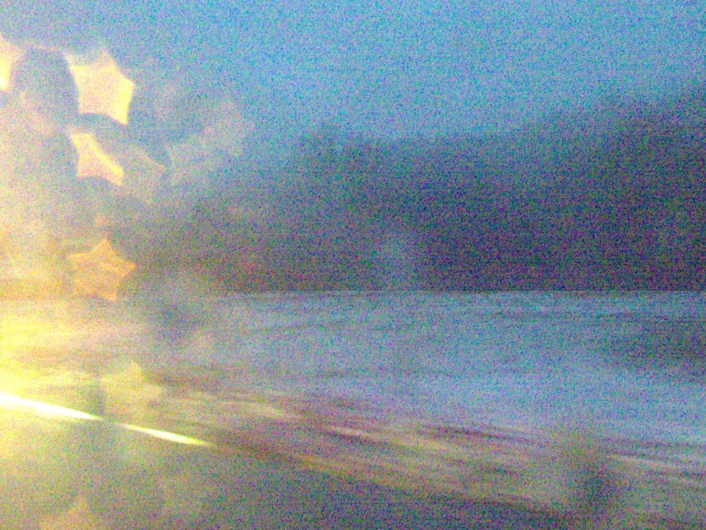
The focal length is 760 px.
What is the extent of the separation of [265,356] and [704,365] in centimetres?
1038

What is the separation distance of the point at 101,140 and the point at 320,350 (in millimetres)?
17912

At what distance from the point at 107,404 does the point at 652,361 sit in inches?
397

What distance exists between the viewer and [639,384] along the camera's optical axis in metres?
10.9

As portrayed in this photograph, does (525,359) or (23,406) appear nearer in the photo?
(23,406)

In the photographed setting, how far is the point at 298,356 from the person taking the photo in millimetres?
19498

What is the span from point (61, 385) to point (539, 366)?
8544mm

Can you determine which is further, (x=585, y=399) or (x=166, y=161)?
(x=585, y=399)

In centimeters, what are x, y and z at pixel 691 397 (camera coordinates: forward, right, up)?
(892, 418, -159)

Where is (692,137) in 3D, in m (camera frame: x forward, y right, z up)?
(23.03, 10.77, 3.91)

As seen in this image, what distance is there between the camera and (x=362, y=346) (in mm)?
21554

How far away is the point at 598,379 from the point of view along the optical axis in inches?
483

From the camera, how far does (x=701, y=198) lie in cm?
1275

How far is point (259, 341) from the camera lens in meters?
24.1

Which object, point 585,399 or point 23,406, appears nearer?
point 585,399

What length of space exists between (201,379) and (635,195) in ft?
60.6

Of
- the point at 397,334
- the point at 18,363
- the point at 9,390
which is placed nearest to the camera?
the point at 9,390

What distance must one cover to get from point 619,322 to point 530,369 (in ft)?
42.0

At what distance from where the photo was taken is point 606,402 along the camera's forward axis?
334 inches

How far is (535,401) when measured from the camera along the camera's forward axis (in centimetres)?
837

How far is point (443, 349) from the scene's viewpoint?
19.4 metres

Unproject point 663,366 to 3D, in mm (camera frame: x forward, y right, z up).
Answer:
(13811, 5906, -1867)

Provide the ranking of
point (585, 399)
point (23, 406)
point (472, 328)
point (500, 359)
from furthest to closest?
point (472, 328), point (500, 359), point (23, 406), point (585, 399)
